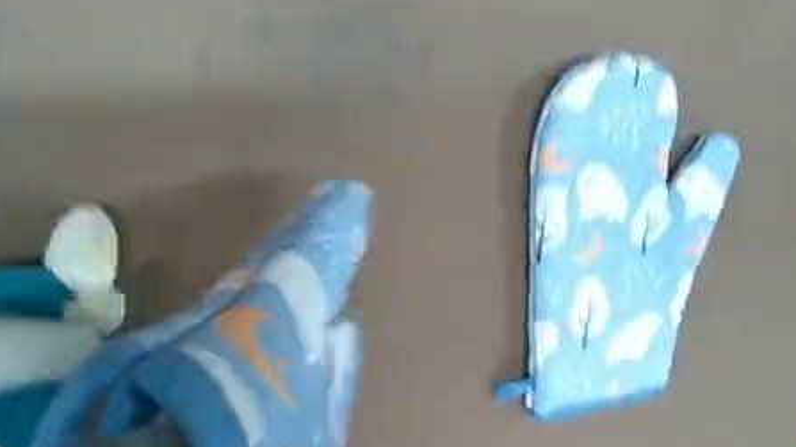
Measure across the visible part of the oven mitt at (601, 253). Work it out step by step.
Actual size ≈ 25.6 cm
Edges: (548, 418), (661, 69)
Apparent size = √((661 − 548)² + (418 − 69)²) = 367 px
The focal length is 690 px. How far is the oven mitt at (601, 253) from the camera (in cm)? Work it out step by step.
Distance from the camera = focal length × actual size ÷ apparent size = 690 × 25.6 ÷ 367 = 48.1 cm
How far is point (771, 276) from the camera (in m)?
0.573
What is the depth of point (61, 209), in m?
0.374
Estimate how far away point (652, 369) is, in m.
0.544
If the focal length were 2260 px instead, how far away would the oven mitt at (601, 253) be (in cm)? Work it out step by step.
Distance from the camera = focal length × actual size ÷ apparent size = 2260 × 25.6 ÷ 367 = 157.6 cm
